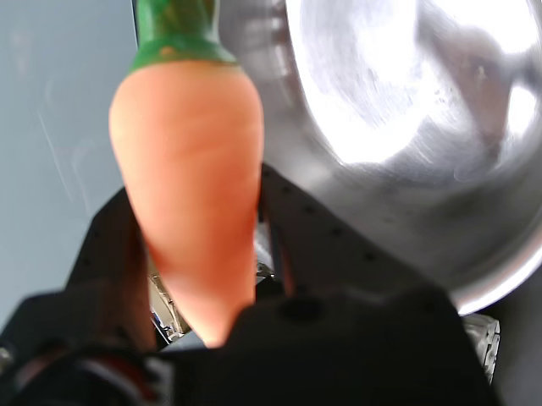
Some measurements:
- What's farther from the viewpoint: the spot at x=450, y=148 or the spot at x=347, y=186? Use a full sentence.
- Between the spot at x=450, y=148 and the spot at x=347, y=186, the one lying at greater depth is the spot at x=347, y=186.
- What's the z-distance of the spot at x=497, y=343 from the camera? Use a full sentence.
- From the lens, the spot at x=497, y=343 is about 20.8 cm away.
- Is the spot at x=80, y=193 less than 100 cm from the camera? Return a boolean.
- true
